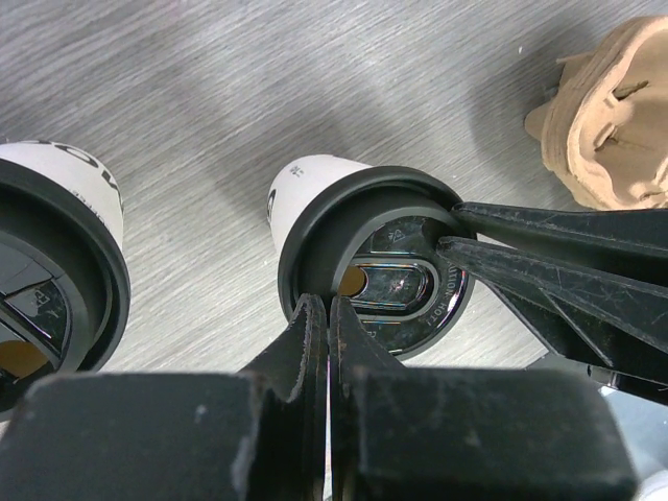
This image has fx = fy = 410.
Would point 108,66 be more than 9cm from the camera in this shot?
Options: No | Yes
Yes
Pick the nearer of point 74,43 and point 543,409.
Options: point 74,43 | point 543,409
point 543,409
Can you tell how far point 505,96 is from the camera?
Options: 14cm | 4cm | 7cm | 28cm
28cm
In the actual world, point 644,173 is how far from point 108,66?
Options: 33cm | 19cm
33cm
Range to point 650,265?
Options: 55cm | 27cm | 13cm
13cm
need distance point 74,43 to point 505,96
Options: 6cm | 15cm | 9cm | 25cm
25cm
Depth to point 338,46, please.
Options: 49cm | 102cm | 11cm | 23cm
23cm
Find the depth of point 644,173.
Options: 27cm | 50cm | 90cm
27cm
